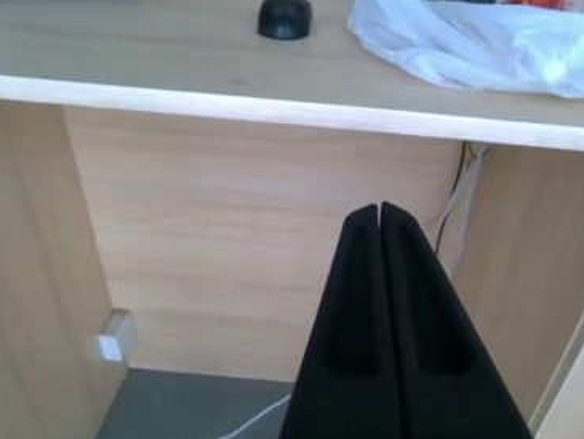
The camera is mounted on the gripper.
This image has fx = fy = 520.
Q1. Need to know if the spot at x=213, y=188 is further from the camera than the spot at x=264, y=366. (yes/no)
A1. No.

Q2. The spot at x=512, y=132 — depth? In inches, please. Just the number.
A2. 14

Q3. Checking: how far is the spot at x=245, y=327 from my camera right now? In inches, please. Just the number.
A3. 43

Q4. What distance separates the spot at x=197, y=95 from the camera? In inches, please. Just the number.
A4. 15

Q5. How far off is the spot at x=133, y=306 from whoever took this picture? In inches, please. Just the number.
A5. 43

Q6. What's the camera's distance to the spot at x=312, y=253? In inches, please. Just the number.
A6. 38

